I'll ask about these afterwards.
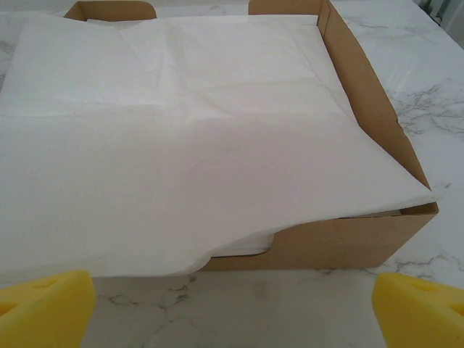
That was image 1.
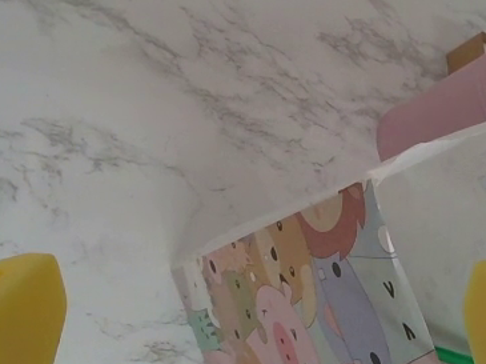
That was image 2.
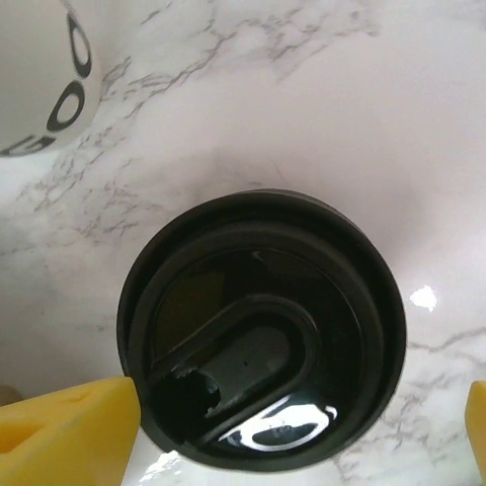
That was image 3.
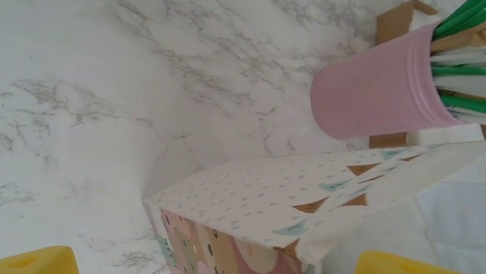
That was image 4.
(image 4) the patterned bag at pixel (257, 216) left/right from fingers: Right 1.9 centimetres
